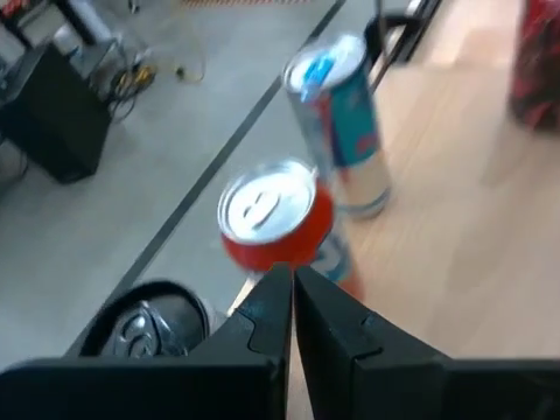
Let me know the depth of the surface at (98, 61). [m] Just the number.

2.719

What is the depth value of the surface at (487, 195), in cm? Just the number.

29.5

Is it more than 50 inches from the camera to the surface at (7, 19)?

Yes.

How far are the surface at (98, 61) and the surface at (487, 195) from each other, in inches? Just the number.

120.3

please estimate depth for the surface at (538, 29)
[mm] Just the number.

253

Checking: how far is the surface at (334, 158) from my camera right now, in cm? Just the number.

26.5

